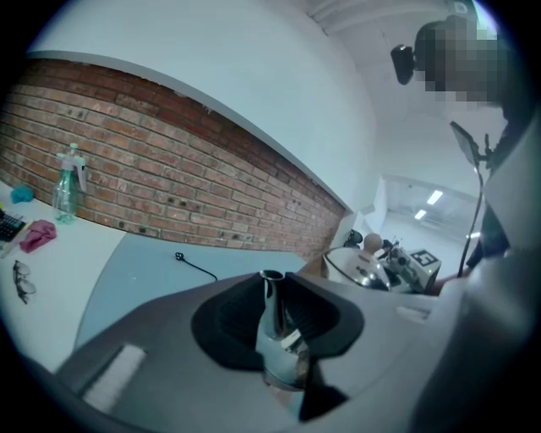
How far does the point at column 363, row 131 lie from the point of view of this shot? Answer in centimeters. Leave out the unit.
114.1
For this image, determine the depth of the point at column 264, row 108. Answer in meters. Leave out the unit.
0.477
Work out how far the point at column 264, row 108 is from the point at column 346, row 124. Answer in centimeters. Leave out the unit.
85.6
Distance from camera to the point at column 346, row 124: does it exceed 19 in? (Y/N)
Y
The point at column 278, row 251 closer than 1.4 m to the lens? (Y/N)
Y
